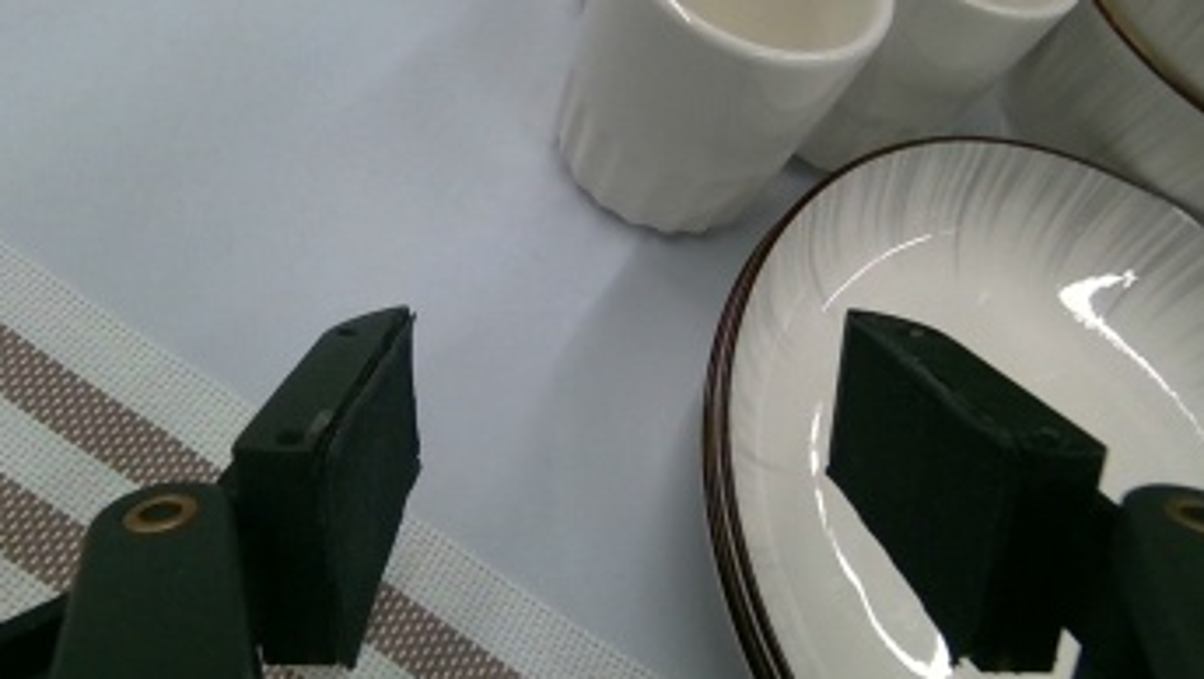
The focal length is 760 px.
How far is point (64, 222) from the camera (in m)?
0.17
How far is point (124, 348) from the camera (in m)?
0.16
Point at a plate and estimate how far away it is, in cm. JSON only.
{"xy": [985, 239], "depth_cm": 20.3}
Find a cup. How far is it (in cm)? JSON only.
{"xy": [701, 134], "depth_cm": 16.7}
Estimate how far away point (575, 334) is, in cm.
18.8
